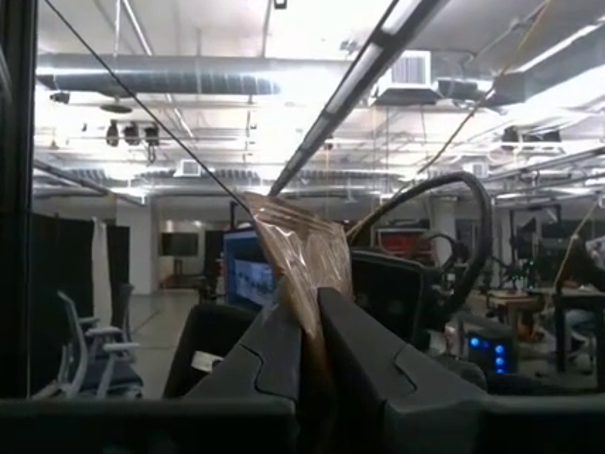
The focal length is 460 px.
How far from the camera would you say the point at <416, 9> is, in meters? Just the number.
1.736
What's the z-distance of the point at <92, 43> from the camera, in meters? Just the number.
3.418
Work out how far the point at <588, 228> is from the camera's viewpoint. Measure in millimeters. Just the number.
5178
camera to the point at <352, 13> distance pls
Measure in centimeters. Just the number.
315.8
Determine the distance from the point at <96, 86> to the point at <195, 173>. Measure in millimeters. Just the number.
1742
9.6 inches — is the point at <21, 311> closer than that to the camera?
Nope.
